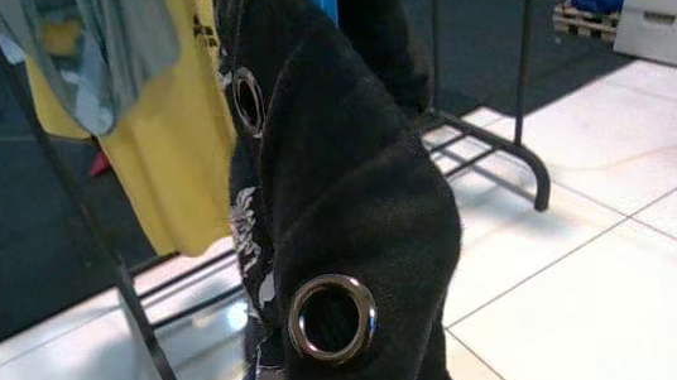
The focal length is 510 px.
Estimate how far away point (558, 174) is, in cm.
119.6
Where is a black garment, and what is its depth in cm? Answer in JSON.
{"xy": [341, 193], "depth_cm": 6.6}
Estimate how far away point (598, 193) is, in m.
1.121
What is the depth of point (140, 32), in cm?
64.7
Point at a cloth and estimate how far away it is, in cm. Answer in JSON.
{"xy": [169, 149], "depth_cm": 80.1}
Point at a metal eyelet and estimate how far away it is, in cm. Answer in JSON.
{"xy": [330, 289], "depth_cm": 6.4}
